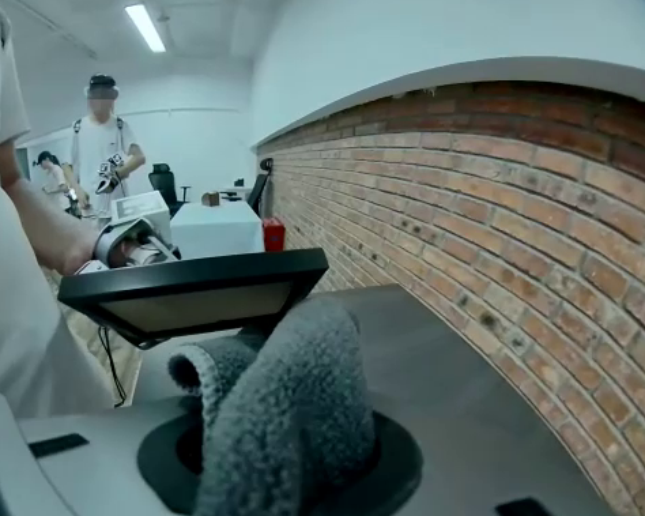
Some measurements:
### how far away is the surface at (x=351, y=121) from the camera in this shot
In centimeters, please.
around 101 centimeters

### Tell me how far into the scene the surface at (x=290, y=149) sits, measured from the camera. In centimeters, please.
around 189 centimeters

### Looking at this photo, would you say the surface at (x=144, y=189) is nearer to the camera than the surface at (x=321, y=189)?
no

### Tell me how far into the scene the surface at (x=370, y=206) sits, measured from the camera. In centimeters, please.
around 93 centimeters

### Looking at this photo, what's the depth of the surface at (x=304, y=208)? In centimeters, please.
around 165 centimeters

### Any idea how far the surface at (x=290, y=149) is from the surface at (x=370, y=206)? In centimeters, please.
around 135 centimeters

